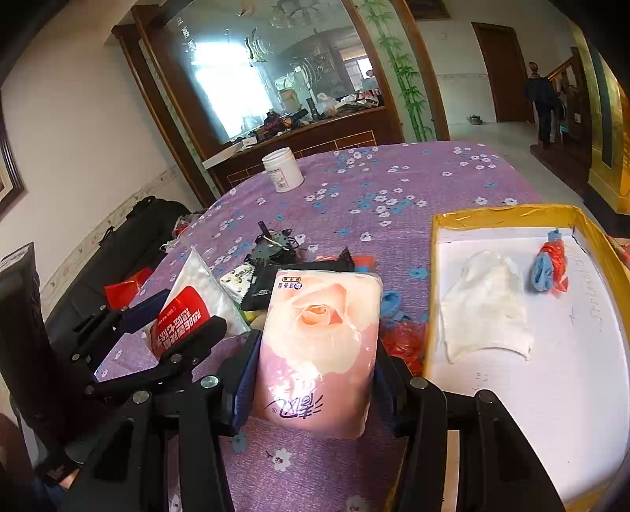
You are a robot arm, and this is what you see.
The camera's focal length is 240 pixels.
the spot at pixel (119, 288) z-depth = 34.6 in
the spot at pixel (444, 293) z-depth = 8.8 in
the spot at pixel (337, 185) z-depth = 21.6 in
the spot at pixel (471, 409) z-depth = 2.4 in
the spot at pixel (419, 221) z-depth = 13.1 in
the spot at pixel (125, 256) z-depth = 44.5 in
